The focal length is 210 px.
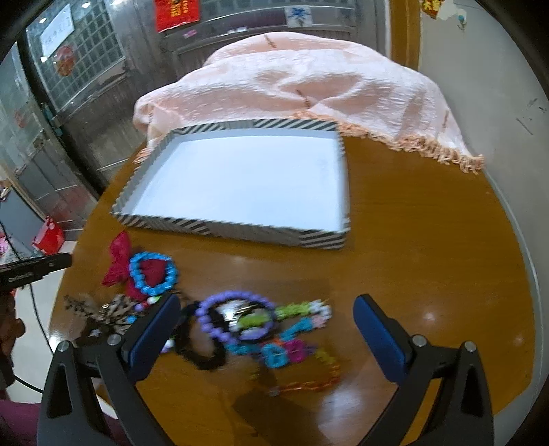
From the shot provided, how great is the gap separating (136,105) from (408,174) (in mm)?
603

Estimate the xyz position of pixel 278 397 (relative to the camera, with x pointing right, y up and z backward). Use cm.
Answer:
(1.2, -14.2, -14.2)

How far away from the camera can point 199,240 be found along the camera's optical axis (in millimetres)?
250

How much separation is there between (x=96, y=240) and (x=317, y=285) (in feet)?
1.21

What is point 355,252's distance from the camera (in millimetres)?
210

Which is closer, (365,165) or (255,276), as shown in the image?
(255,276)

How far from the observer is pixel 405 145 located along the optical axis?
0.30 m

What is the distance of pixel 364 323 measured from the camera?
88 mm

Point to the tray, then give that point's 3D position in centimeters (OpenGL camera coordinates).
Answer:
(240, 178), at (-3.6, 8.1, -29.7)

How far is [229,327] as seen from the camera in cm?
17.5

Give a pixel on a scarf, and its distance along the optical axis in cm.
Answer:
[309,86], 34.5 cm

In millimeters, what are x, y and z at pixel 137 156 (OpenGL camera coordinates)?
(-315, 191, -422)

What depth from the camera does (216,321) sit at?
177 millimetres

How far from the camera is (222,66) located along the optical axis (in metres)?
0.38

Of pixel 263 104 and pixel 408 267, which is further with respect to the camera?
pixel 263 104

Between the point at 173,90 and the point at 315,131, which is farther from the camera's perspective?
the point at 173,90

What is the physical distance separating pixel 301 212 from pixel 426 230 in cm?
16.7

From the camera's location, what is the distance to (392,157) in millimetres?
290

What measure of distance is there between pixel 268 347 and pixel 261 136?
1.105 feet
